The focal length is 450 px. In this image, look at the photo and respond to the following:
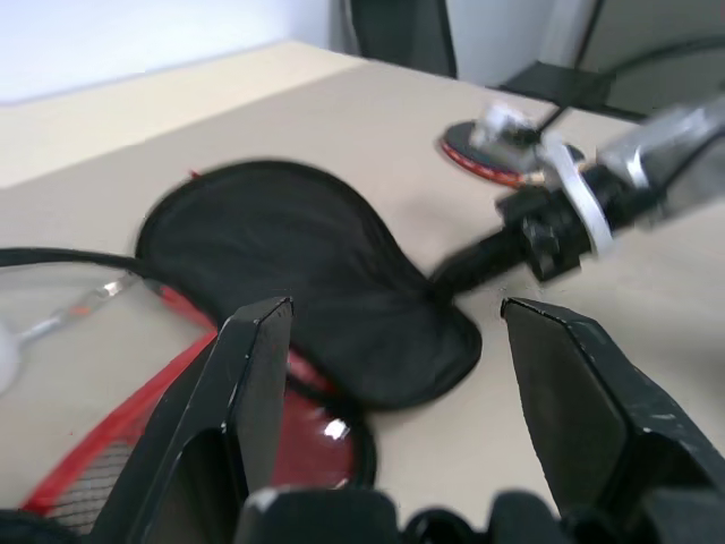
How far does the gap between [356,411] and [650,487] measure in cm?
20.2

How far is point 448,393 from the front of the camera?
0.913 ft

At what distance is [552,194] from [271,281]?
19.8cm

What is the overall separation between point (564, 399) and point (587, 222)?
0.689ft

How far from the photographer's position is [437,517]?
57 millimetres

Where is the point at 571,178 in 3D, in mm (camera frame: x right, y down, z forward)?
(125, -58, 264)

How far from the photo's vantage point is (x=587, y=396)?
68mm

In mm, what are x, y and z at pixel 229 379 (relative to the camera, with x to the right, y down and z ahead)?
(-19, 15, 66)

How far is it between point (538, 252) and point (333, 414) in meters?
0.15

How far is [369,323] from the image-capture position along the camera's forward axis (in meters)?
0.31

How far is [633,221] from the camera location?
0.27 meters

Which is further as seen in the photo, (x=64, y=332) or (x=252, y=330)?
(x=64, y=332)

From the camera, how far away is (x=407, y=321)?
0.31 metres

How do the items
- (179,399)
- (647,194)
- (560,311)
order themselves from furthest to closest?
1. (647,194)
2. (560,311)
3. (179,399)

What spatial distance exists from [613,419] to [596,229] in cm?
22.2

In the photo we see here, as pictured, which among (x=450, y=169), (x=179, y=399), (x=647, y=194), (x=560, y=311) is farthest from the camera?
(x=450, y=169)

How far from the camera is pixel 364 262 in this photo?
14.00 inches

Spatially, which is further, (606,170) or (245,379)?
(606,170)

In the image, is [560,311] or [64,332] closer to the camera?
[560,311]

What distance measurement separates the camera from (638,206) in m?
0.26

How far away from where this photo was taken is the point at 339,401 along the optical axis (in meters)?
0.26

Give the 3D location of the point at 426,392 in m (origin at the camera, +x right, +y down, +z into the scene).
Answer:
(0.038, 0.070, 0.265)

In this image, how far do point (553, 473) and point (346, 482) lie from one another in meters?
0.17
